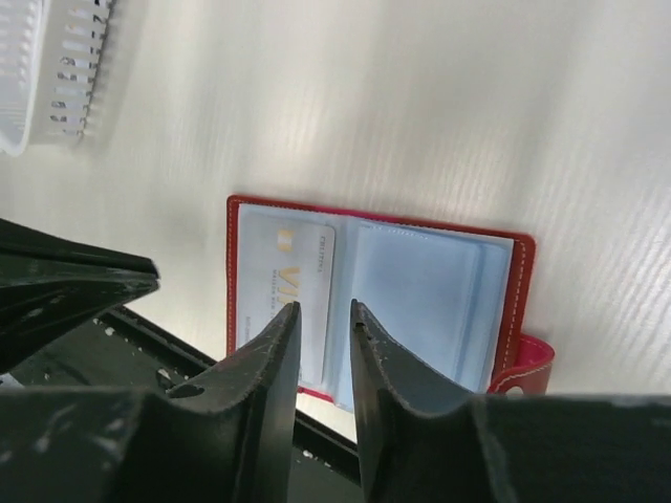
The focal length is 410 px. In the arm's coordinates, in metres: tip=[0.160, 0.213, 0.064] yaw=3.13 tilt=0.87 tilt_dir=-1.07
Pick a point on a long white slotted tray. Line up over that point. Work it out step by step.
Long white slotted tray: at (52, 39)
Spot straight below the gripper: (380, 285)
Gap right in the picture ≈ -0.190 m
Gap up in the picture ≈ 0.129 m
Picture right, in the arm's axes = (cos(yaw), sin(yaw)) = (cos(3.13), sin(3.13)) = (-1.000, 0.012)
Picture up, in the arm's axes = (-sin(yaw), cos(yaw)) = (-0.012, -1.000)
Move = gap right * picture right + gap up * picture up = -0.190 * (-1.000, 0.012) + 0.129 * (-0.012, -1.000) = (0.188, -0.131) m
Target = tip + move = (0.160, 0.213) + (0.188, -0.131) = (0.348, 0.082) m
Length of the move = sqrt(0.188^2 + (-0.131)^2) = 0.229 m
Lined up already (within 0.02 m)? 0.229 >= 0.02, so no
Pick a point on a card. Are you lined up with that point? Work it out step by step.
Card: at (285, 264)
Spot straight below the gripper: (380, 285)
Gap right in the picture ≈ -0.053 m
Gap up in the picture ≈ 0.005 m
Picture right, in the arm's axes = (cos(yaw), sin(yaw)) = (cos(3.13), sin(3.13)) = (-1.000, 0.012)
Picture up, in the arm's axes = (-sin(yaw), cos(yaw)) = (-0.012, -1.000)
Move = gap right * picture right + gap up * picture up = -0.053 * (-1.000, 0.012) + 0.005 * (-0.012, -1.000) = (0.053, -0.006) m
Target = tip + move = (0.160, 0.213) + (0.053, -0.006) = (0.213, 0.207) m
Length of the move = sqrt(0.053^2 + (-0.006)^2) = 0.053 m
Lined up (within 0.02 m)? 0.053 >= 0.02, so no
